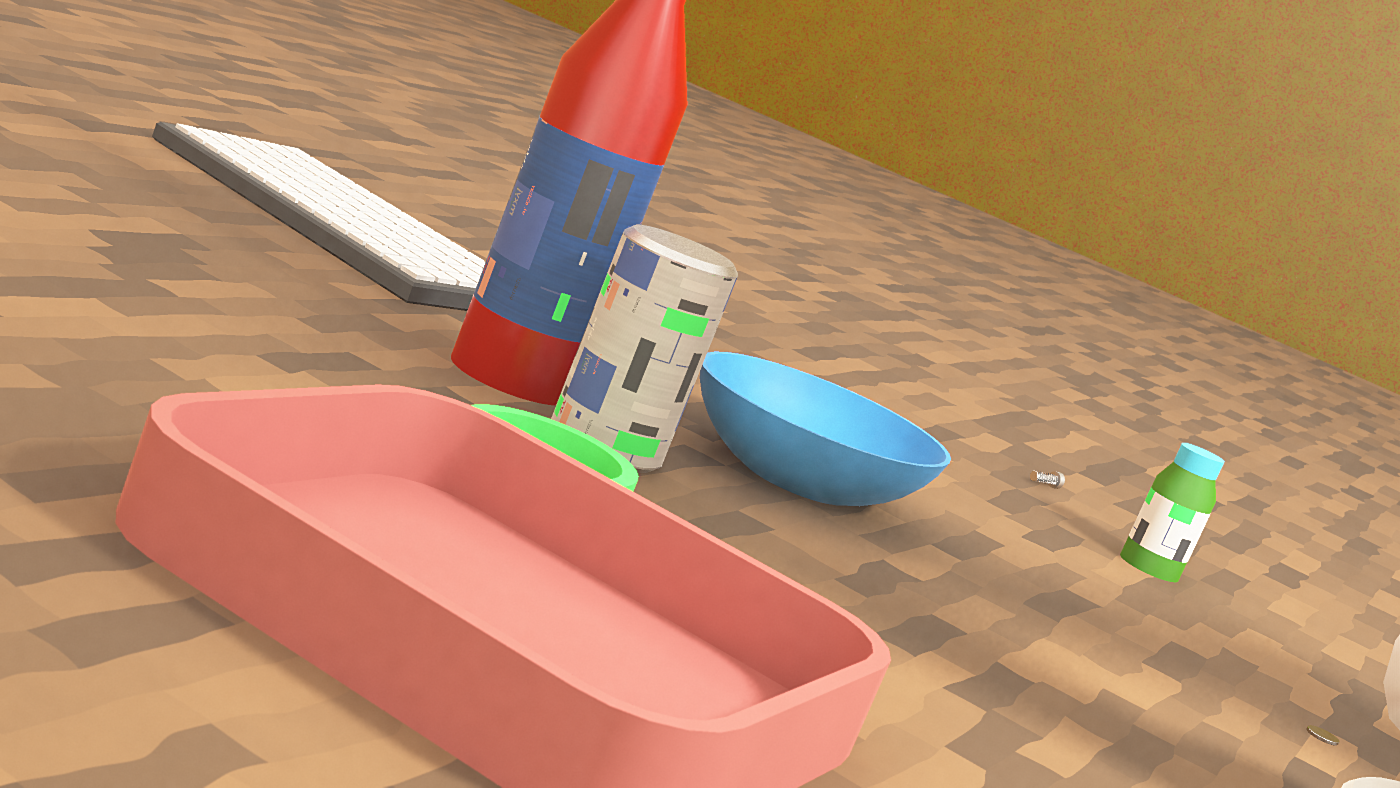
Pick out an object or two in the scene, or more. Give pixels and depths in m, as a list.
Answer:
- can [646,343]: 1.023 m
- bottle [1174,514]: 1.282 m

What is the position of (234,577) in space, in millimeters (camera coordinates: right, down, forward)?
(-164, 65, 686)

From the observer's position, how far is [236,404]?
76.9 centimetres

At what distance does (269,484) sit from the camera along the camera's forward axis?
2.665 feet

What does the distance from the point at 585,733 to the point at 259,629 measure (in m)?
0.133

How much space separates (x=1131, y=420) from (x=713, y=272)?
0.969 meters

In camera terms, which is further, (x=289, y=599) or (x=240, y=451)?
(x=240, y=451)

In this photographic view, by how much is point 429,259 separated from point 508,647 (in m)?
0.678

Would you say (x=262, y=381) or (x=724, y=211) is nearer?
(x=262, y=381)

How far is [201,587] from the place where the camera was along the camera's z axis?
0.693m

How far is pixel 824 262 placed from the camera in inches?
83.51

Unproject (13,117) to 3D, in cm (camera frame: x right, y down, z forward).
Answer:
(-45.5, -18.3, 128.8)

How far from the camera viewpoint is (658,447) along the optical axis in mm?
1049

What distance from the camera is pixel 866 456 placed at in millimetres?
1090

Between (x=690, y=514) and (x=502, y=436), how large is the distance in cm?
16.9

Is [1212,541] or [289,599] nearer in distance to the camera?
[289,599]

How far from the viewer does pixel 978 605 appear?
1.062 metres

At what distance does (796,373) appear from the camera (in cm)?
123.5
